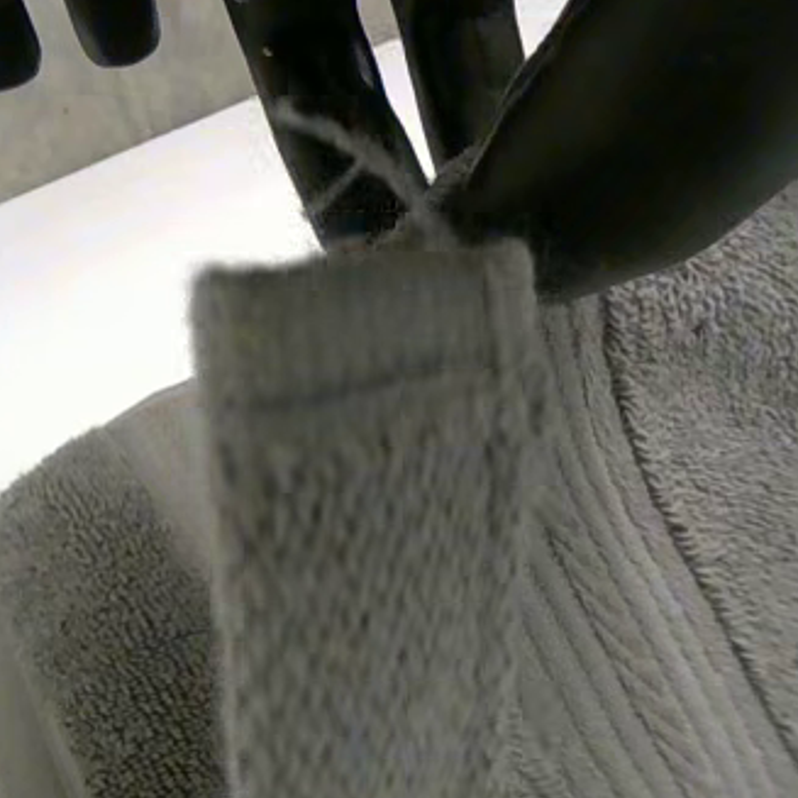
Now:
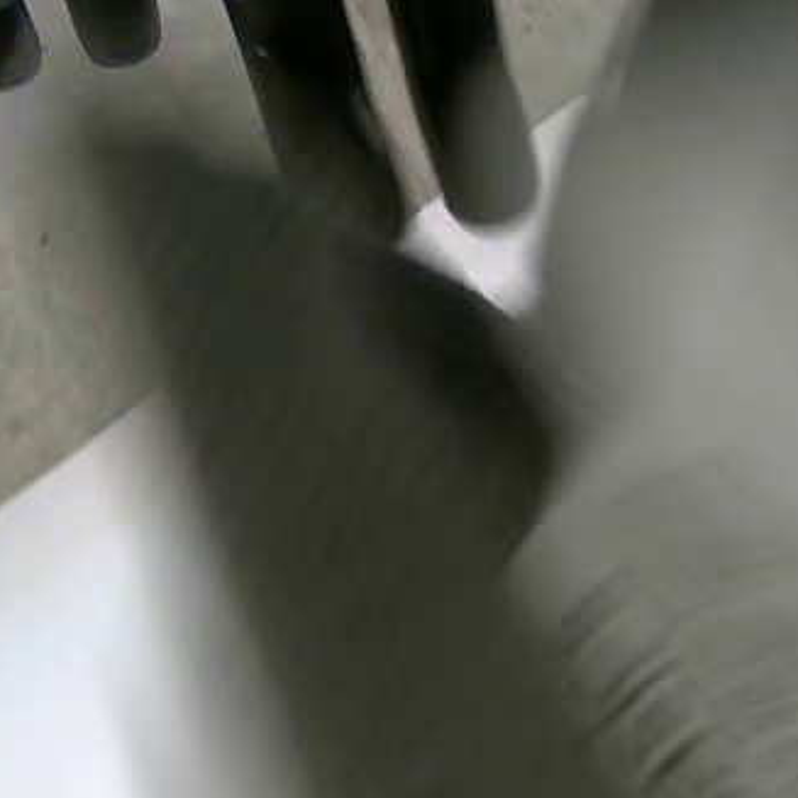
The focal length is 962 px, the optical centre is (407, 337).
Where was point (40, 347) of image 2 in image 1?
out of view
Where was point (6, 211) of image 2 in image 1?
out of view
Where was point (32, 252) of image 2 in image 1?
out of view
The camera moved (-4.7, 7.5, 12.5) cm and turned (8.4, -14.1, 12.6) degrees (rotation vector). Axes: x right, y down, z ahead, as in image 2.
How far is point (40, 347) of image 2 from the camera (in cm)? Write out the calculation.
Same point in image 1: out of view, so can't triangulate
Depth by eye ≈ 49.5 cm
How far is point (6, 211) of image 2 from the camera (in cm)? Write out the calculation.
Same point in image 1: out of view, so can't triangulate
Depth by eye ≈ 48.3 cm
